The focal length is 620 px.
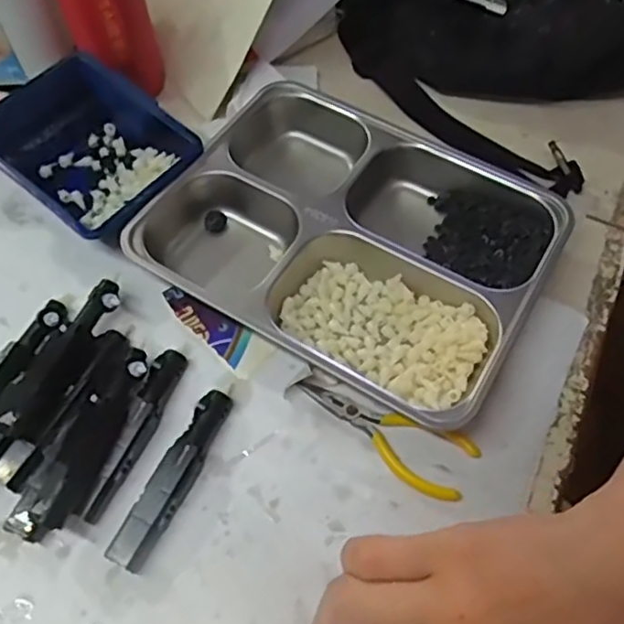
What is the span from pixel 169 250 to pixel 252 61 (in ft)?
0.660

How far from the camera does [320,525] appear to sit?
40.3 centimetres

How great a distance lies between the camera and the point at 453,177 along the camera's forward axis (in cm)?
49.2

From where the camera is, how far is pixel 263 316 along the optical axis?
1.379ft

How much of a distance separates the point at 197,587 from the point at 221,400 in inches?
4.58

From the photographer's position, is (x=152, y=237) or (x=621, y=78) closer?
(x=152, y=237)

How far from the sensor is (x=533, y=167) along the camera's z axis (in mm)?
520

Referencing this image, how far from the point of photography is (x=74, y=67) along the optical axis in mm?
510

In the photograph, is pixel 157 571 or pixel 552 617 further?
pixel 157 571

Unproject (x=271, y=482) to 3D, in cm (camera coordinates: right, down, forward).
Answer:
(-2.7, 11.3, 41.5)

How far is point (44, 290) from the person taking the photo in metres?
0.475

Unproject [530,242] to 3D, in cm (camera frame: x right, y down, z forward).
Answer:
(16.5, -5.2, 46.5)

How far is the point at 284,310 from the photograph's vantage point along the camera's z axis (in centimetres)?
44.9

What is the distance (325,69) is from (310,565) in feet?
1.440

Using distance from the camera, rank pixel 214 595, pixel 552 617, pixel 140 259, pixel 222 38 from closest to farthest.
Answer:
pixel 552 617
pixel 214 595
pixel 140 259
pixel 222 38

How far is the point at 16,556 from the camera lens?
1.302ft

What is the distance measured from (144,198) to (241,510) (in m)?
0.232

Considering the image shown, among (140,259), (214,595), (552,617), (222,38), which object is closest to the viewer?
(552,617)

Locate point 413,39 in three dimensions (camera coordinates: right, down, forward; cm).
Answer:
(9.2, -24.7, 55.9)

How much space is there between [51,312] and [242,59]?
26.0 cm

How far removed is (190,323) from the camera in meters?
0.460

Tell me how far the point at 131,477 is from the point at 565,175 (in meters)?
0.401

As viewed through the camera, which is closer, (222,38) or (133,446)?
(133,446)
